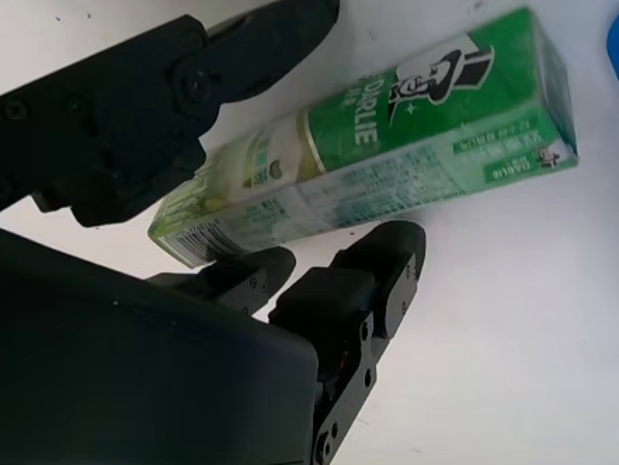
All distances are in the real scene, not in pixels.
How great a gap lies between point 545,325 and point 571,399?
0.069 metres

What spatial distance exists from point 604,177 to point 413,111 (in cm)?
7.8

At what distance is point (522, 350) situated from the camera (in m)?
0.264

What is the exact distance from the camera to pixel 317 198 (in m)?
0.158

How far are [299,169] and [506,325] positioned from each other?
0.142 m

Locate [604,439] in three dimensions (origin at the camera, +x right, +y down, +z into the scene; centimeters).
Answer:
(15.9, 11.1, 31.2)

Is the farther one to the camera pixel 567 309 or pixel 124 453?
pixel 567 309

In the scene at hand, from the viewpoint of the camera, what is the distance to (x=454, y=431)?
356 millimetres

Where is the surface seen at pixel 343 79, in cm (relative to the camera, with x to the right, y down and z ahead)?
(1.0, -4.7, 16.9)

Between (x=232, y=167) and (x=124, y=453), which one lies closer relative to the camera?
(x=124, y=453)

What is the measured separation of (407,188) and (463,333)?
140 mm

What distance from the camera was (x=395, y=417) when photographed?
36.4cm

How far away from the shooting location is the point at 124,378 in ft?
0.211

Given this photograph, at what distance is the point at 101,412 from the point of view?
0.204 ft

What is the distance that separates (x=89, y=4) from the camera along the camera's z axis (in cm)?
17.6

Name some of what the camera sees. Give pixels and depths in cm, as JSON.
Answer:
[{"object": "box", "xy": [424, 142], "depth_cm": 13.2}]

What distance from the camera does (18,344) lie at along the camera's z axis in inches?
2.18
